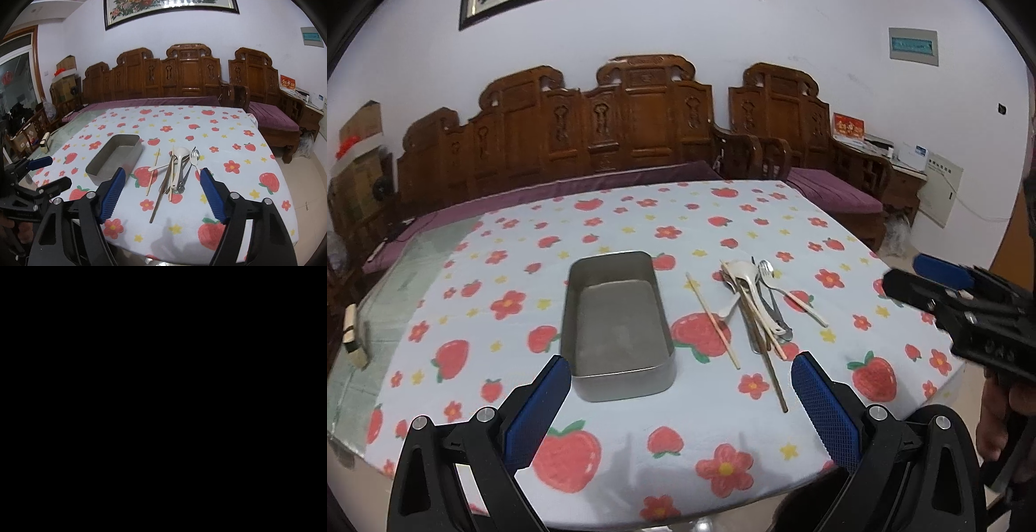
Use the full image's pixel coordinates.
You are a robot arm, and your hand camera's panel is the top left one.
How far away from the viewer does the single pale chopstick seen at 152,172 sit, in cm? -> 36.2cm.
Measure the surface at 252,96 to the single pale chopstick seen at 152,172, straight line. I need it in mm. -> 1427mm.
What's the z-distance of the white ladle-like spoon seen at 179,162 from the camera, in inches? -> 14.5in.
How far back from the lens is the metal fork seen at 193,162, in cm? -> 38.1cm.
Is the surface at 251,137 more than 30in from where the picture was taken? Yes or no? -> No.
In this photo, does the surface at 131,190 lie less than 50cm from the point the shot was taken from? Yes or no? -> Yes.
